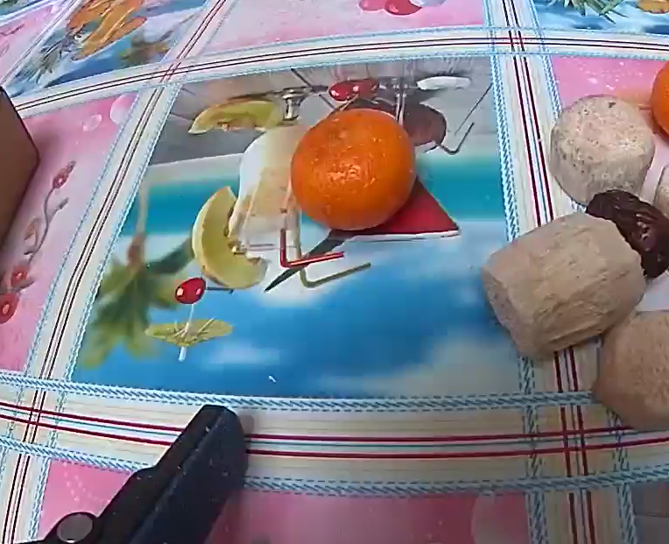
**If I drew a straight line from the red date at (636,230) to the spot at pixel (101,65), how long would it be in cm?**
~25.4 centimeters

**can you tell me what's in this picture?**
an orange citrus fruit sits on a colourful printed tablecloth, with some pale beige chunks and a dark wrinkled item to the right and a black gripper part at the bottom left.

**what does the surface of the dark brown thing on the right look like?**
wrinkled and shiny

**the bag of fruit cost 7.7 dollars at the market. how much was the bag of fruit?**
it cost 7.7 dollars.

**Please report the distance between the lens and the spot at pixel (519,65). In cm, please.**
~17.7 centimeters

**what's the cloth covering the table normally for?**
it's for protecting and decorating the table.

